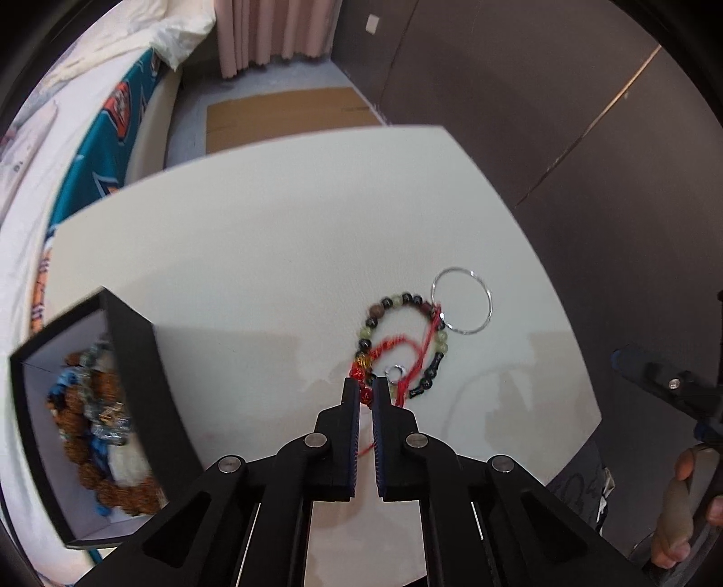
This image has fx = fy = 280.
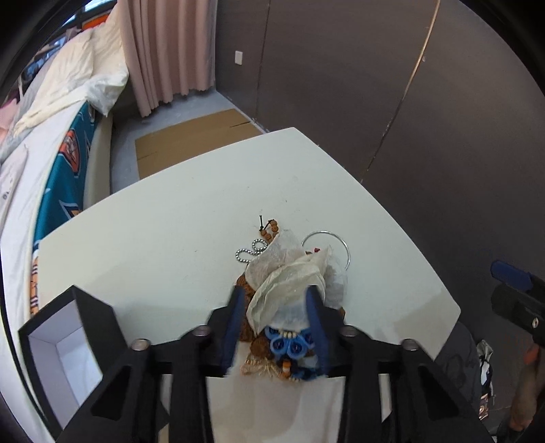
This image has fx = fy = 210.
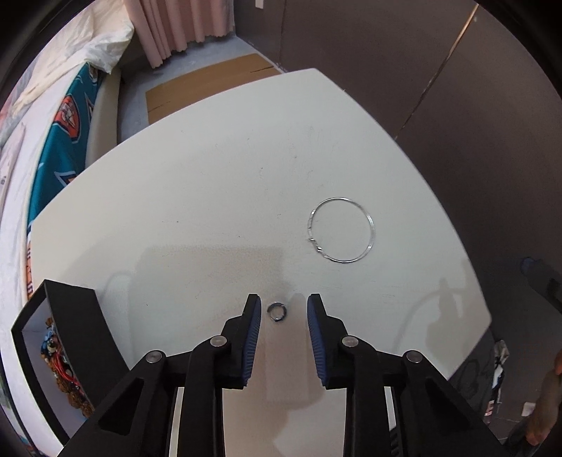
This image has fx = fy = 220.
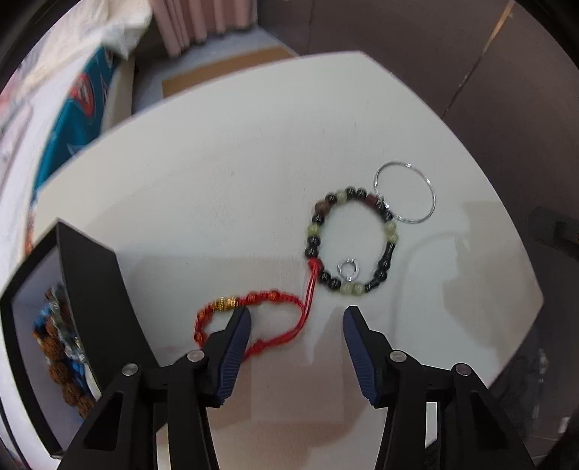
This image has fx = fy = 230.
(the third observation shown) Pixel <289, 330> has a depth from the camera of 14cm.
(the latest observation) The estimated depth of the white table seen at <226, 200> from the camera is 15cm.
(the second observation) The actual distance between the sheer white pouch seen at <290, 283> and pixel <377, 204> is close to 18cm.
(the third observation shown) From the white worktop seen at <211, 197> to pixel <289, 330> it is 11cm.
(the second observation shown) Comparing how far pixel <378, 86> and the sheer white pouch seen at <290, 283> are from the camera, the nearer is the sheer white pouch seen at <290, 283>.
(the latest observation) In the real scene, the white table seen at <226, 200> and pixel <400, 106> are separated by 19cm, point to point.
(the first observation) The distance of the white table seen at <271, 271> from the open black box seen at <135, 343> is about 10cm.
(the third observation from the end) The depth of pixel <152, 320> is 15cm.
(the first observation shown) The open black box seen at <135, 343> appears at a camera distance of 11cm.
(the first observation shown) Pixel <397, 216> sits 21cm from the camera.
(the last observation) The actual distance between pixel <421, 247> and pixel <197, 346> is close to 15cm.
